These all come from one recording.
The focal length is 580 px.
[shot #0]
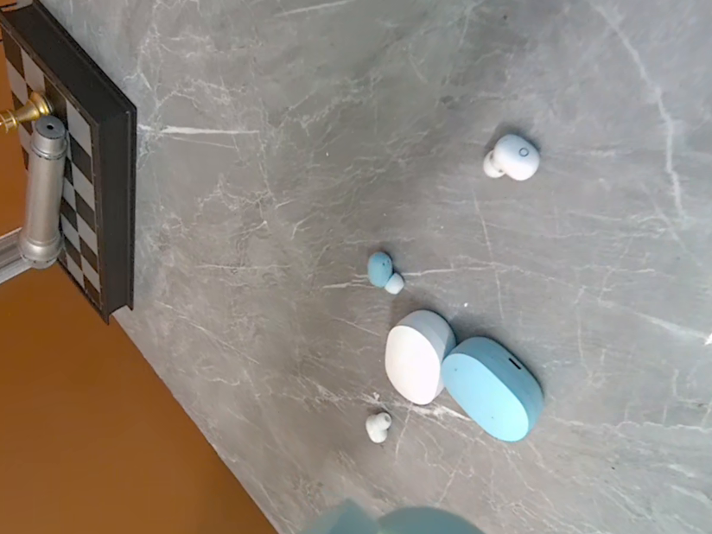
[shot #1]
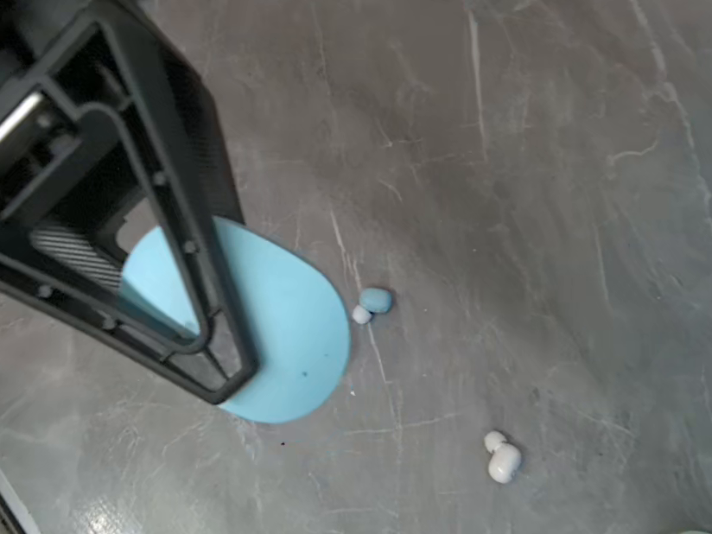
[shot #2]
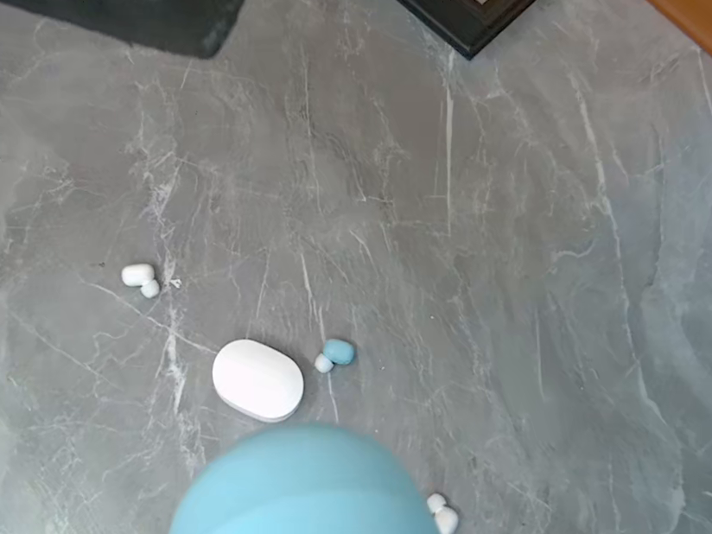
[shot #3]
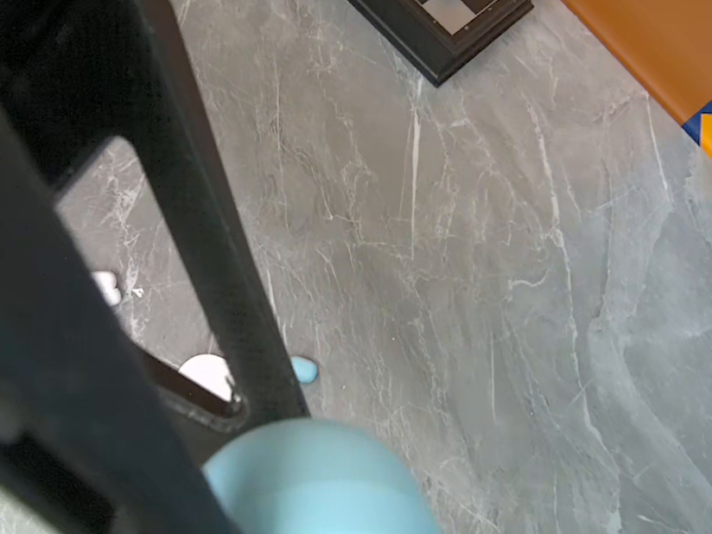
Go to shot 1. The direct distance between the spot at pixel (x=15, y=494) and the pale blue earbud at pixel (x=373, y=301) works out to two hundred sixty-seven millimetres.
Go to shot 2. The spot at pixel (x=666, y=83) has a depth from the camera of five hundred fifty-one millimetres.
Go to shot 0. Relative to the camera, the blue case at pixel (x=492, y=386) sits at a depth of three hundred twenty-nine millimetres.
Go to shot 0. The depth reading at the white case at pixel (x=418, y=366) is three hundred sixty-two millimetres.
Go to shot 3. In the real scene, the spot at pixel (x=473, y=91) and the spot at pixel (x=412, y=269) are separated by one hundred eighty-four millimetres, point to point.
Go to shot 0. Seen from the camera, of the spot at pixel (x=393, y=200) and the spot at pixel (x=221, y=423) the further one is the spot at pixel (x=221, y=423).
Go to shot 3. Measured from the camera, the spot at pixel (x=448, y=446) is four hundred seven millimetres away.
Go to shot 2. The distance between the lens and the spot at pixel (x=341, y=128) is four hundred seventy-five millimetres.
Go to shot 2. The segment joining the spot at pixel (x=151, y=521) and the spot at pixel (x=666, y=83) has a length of five hundred forty-one millimetres.
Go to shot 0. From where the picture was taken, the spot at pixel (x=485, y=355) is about three hundred thirty-three millimetres away.
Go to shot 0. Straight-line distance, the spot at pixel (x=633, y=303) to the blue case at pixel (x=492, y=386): eighty-six millimetres.
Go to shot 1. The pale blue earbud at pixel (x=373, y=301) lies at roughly three hundred eighty millimetres from the camera.
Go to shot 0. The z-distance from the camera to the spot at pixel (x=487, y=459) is three hundred ninety-seven millimetres.
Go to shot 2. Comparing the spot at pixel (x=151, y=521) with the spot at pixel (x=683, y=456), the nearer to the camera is the spot at pixel (x=151, y=521).
